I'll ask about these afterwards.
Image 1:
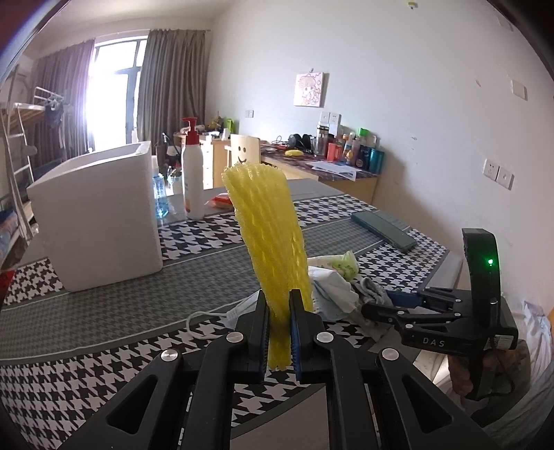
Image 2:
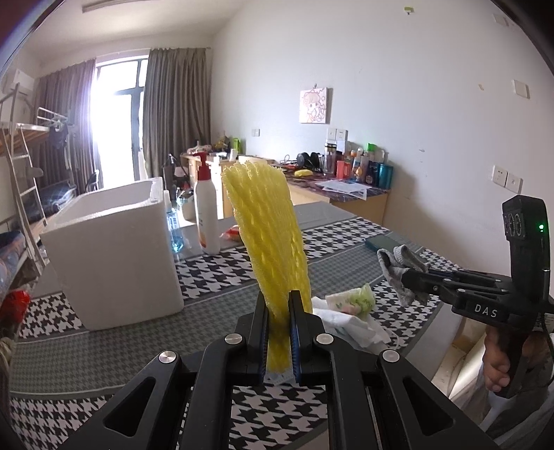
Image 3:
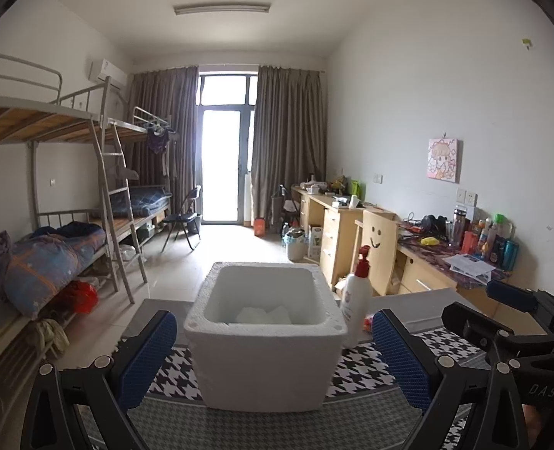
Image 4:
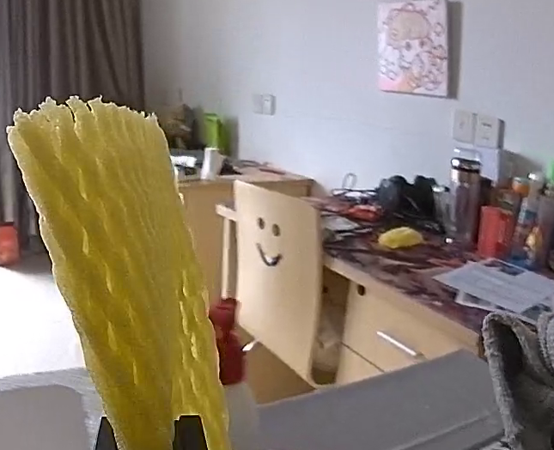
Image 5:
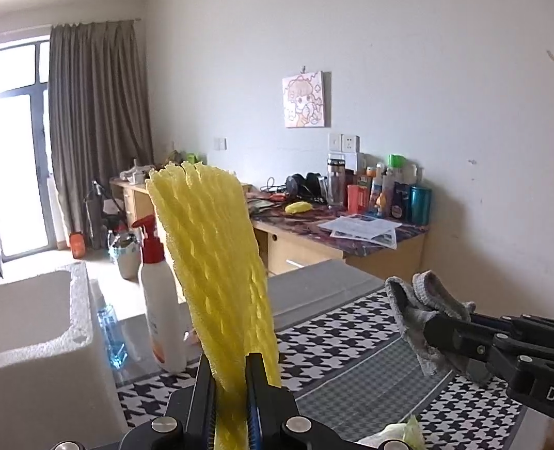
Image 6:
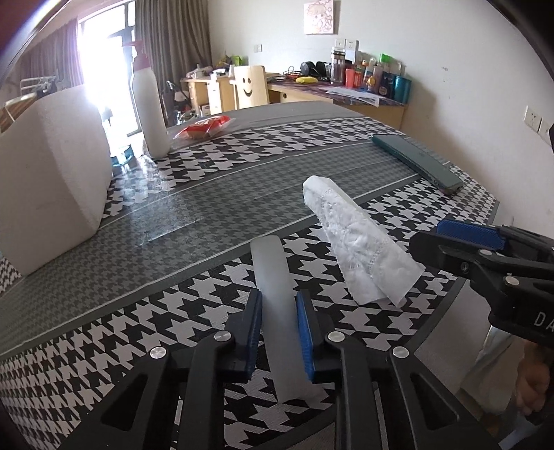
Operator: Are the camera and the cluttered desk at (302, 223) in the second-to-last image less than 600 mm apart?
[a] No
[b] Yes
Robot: [a]
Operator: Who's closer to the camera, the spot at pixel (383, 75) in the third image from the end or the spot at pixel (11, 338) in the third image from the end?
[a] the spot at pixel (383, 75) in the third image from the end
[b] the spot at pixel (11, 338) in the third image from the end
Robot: [a]
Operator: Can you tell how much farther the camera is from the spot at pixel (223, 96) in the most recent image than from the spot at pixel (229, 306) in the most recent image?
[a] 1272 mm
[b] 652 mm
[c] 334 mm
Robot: [a]
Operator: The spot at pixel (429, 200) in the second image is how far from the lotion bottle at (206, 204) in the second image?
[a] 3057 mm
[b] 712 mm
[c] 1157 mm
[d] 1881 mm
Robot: [c]
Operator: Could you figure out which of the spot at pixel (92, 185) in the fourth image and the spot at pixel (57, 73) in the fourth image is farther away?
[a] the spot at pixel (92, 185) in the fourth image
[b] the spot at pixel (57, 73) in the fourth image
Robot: [b]
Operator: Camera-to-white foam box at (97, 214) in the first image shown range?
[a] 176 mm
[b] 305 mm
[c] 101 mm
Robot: [a]
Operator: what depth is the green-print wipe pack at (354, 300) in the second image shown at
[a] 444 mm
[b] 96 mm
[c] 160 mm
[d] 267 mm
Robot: [d]
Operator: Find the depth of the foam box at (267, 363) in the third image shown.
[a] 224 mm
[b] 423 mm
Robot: [a]
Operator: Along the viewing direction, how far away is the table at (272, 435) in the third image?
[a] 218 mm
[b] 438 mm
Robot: [a]
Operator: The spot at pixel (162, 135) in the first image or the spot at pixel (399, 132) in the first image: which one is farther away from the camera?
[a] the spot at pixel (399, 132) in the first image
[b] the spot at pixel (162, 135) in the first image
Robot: [b]
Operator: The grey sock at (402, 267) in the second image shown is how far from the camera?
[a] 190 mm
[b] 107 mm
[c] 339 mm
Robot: [a]
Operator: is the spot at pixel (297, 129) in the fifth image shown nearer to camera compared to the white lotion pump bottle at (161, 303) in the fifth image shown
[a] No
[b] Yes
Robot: [a]
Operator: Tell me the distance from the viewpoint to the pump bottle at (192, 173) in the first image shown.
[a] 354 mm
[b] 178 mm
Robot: [a]
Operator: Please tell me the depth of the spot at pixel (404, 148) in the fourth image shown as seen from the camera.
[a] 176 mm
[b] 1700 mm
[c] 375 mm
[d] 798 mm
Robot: [b]
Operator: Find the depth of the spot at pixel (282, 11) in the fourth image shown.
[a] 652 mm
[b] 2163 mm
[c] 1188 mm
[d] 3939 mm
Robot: [b]
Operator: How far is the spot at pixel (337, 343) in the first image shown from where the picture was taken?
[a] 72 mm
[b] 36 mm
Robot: [a]
